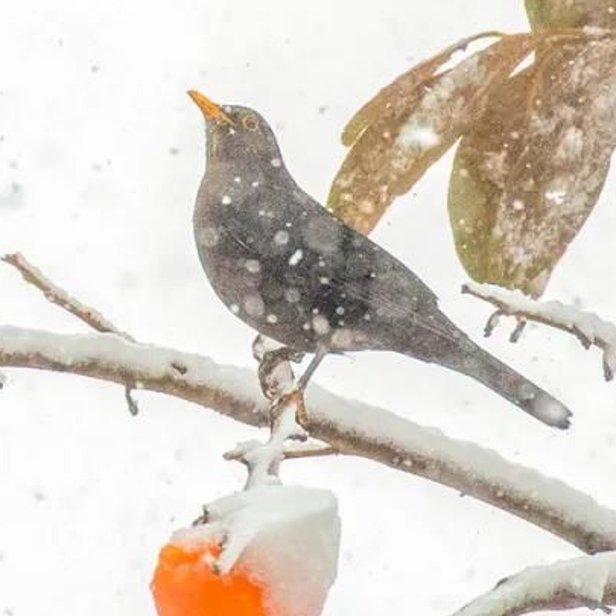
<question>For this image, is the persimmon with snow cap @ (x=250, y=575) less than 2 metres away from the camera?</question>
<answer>yep</answer>
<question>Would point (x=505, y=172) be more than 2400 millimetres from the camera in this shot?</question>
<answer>nope</answer>
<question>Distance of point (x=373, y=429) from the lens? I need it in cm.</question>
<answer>123.2 centimetres</answer>
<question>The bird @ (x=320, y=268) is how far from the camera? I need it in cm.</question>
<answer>128.1 centimetres</answer>
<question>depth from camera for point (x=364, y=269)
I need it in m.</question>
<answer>1.270 metres</answer>
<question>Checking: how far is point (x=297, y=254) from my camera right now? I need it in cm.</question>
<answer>129.8 centimetres</answer>
